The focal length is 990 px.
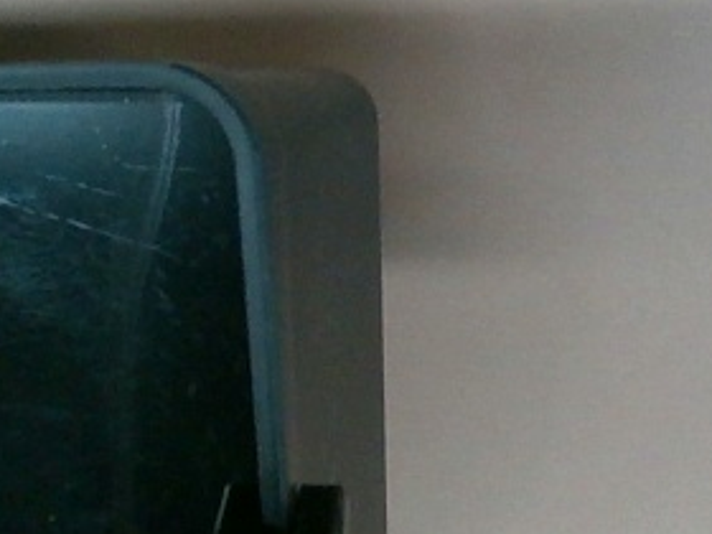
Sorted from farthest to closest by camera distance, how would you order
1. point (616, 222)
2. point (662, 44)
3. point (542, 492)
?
point (542, 492) > point (616, 222) > point (662, 44)

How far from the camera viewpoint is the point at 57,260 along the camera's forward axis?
0.25 meters

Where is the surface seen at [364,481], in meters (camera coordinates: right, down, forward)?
(0.002, 0.045, 0.212)

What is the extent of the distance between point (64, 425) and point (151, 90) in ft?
0.44

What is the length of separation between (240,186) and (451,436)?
0.23 m

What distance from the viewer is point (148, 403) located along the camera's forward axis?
25.4 cm

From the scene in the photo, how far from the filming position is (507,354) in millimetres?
338

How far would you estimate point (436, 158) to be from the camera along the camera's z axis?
12.38 inches

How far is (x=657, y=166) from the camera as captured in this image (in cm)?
30.2

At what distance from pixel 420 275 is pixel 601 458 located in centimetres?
9.1

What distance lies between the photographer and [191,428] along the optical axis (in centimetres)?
25.3

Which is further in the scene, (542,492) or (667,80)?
(542,492)

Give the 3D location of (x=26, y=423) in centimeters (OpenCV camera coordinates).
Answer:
(-8.7, 4.1, 26.5)

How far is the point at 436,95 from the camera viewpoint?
30.6 centimetres

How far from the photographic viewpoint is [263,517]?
0.15 m

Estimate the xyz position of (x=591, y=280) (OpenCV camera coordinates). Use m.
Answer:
(0.076, 0.004, 0.322)

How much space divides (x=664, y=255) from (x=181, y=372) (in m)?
0.16

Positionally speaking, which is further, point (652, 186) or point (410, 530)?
point (410, 530)

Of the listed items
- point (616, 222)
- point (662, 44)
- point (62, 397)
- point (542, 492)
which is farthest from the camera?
point (542, 492)

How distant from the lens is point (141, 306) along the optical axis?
24.6 cm

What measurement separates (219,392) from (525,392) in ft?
0.44

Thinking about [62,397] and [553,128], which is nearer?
[62,397]

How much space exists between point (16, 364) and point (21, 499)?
40 mm
